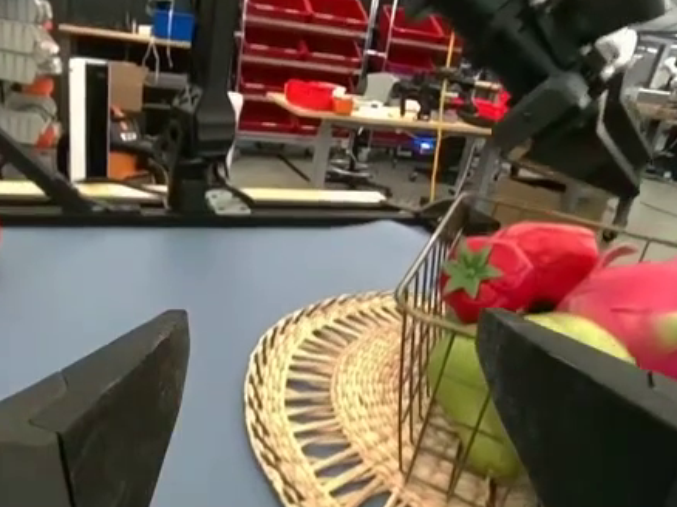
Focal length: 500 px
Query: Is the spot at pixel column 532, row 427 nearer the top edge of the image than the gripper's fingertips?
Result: no
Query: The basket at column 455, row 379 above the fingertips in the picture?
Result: no
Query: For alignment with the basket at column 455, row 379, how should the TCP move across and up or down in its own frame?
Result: right by 0.098 meters, then down by 0.138 meters
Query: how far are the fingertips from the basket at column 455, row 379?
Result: ~0.241 meters
